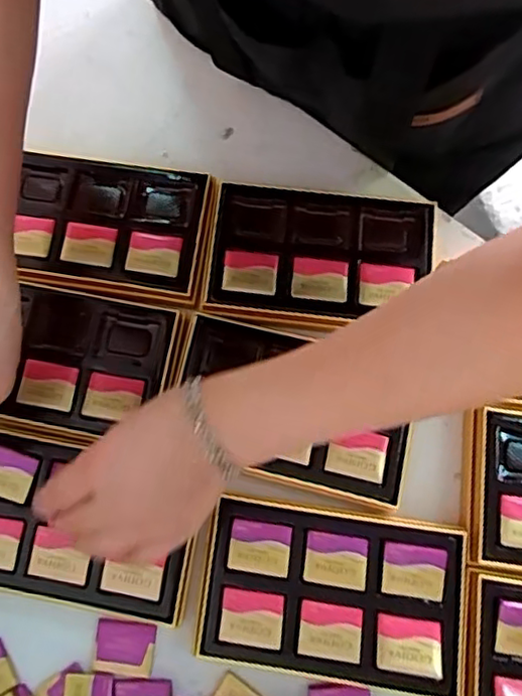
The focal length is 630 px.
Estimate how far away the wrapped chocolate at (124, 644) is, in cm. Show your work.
Edge pixels: (94, 645), (154, 652)
Physical size: about 4.1 cm
Size in the image = sqrt((154 - 94)^2 + (652 - 645)^2) = 60 px
Depth = focal length * physical size / size in the image = 630 * 4.1 / 60 = 43.0 cm
